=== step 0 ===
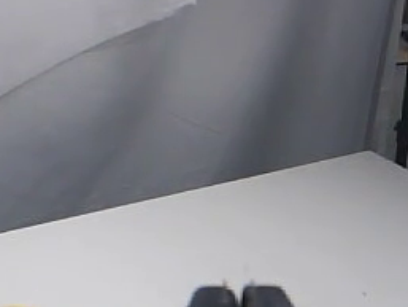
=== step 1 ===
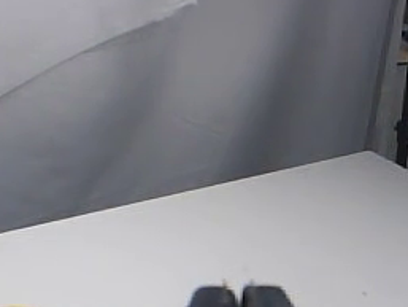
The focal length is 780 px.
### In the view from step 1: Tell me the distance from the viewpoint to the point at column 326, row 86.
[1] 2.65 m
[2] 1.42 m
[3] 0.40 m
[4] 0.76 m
2

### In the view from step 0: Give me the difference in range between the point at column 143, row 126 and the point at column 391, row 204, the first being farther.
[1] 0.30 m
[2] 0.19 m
2

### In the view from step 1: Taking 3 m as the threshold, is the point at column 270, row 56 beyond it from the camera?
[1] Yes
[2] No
2

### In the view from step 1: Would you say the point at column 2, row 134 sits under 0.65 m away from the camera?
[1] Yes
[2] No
2

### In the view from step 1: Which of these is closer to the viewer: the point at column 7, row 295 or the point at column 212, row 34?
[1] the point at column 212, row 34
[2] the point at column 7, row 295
2

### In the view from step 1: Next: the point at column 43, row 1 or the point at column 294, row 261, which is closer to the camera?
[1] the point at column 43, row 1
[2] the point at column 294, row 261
2

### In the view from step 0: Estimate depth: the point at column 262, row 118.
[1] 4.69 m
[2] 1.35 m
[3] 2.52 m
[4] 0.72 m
2

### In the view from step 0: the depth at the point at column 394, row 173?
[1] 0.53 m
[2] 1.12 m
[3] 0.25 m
2

